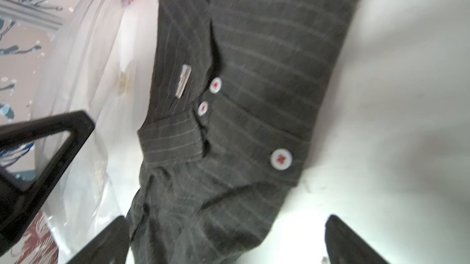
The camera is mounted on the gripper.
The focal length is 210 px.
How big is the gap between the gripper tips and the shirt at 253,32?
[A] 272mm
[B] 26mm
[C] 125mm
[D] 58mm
C
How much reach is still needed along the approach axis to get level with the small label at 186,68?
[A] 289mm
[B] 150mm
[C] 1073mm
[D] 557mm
B
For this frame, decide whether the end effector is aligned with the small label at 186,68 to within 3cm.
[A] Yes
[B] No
B
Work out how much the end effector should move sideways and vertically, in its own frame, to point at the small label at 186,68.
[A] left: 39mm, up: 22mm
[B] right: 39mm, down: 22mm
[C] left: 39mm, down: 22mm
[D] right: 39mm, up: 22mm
A
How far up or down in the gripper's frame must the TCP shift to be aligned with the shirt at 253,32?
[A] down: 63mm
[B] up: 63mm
B
